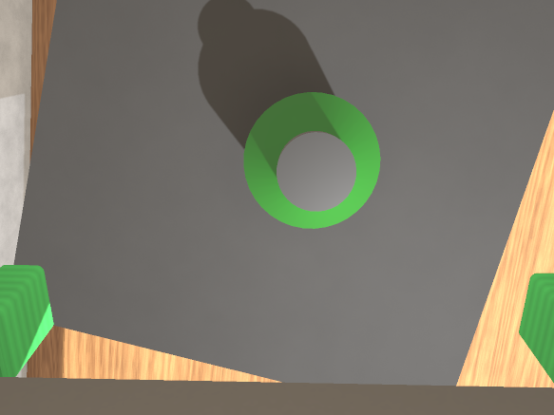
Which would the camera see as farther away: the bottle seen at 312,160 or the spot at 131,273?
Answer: spot at 131,273
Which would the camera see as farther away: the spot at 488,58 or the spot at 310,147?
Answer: spot at 488,58
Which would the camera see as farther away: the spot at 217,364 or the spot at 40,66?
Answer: spot at 40,66
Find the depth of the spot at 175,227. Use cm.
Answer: 33.6
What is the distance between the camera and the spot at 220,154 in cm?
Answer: 32.7
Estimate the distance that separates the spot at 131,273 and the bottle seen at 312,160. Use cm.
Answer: 19.5
